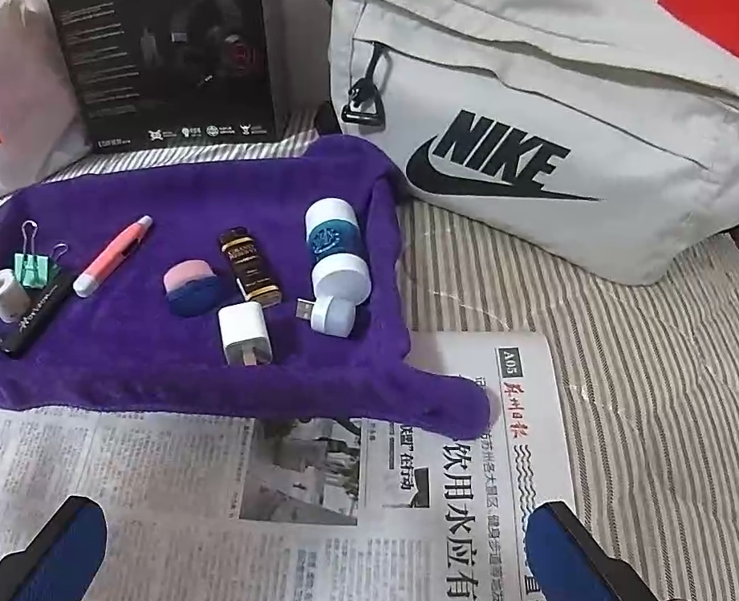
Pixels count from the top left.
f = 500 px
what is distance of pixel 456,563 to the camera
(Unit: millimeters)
~210 millimeters
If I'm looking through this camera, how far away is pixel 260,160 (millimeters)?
~383 millimeters
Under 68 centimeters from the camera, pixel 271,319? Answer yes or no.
yes
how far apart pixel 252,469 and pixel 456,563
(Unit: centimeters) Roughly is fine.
~12 centimeters
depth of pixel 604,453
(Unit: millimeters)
~255 millimeters
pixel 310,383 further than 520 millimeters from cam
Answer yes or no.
no
